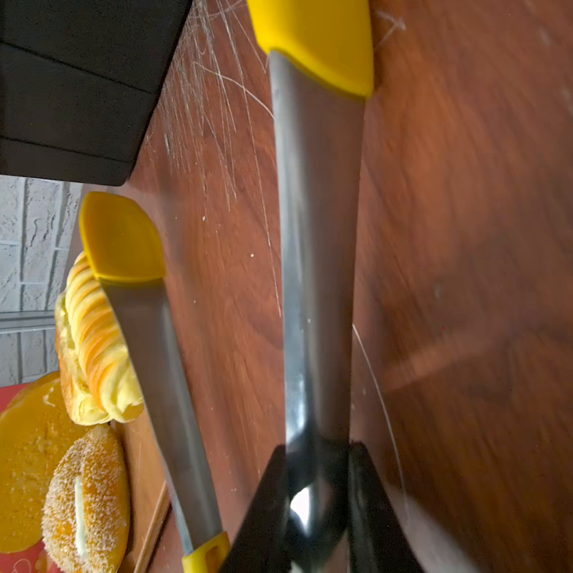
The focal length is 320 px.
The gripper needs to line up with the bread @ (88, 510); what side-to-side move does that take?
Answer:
0.184m to the left
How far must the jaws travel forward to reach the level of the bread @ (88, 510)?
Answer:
roughly 0.086m
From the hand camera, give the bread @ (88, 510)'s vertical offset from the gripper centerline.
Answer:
0.173m down
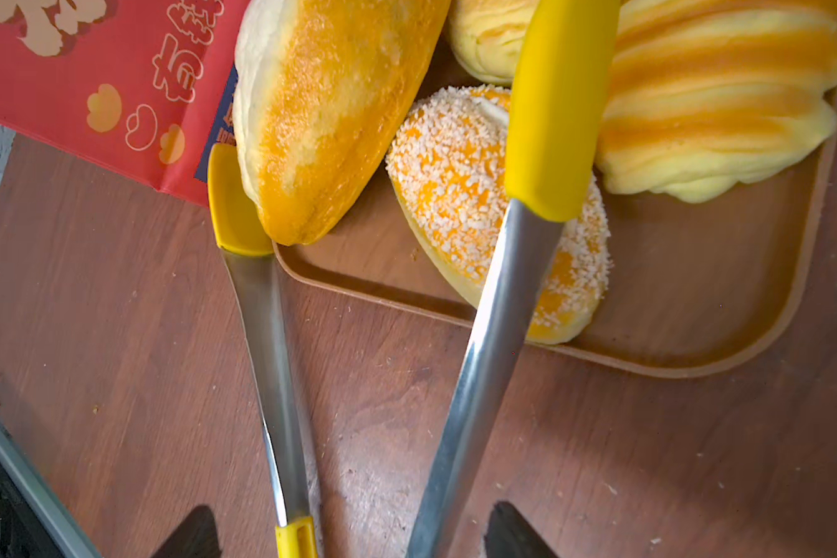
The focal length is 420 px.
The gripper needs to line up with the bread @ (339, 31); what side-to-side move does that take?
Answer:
0.007m to the left
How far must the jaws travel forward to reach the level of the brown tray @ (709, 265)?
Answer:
roughly 0.077m
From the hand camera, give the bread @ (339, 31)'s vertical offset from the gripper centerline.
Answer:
0.098m up
